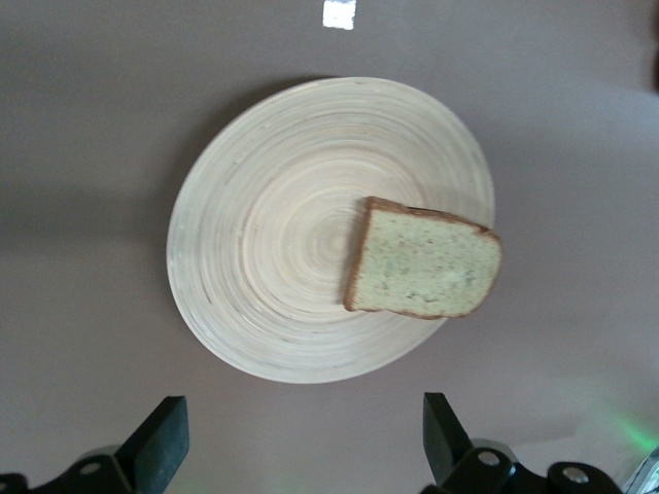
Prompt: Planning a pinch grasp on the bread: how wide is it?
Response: 14.2 centimeters

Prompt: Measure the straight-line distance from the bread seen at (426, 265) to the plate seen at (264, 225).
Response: 16.0 centimeters

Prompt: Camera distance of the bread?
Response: 38.7 centimeters

